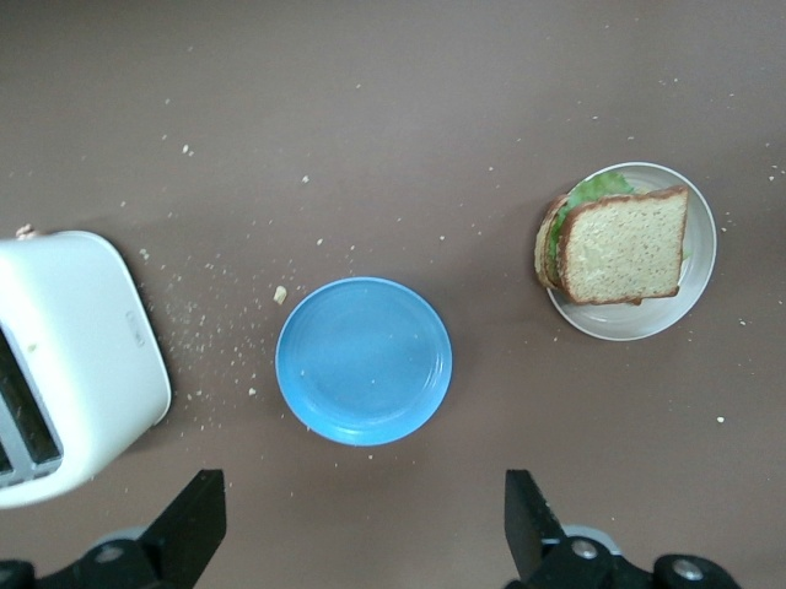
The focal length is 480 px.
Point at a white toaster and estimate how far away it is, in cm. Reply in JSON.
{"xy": [86, 389], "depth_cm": 40.4}
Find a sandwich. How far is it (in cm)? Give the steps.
Pixel: (609, 238)
Opposite edges: (537, 232), (682, 246)
Size in pixels = √((682 - 537)² + (246 - 232)²) = 146 px
True size ≈ 14.5 cm
Distance from the camera = focal length × true size / size in pixels = 480 × 14.5 / 146 = 47.7 cm
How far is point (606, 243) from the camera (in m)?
0.460
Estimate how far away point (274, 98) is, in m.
0.502
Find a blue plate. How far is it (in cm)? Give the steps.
Pixel: (364, 361)
Opposite edges: (276, 361), (451, 361)
Size in pixels = 451 - 276 = 175 px
True size ≈ 19.7 cm
Distance from the camera = focal length × true size / size in pixels = 480 × 19.7 / 175 = 54.0 cm
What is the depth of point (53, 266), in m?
0.409
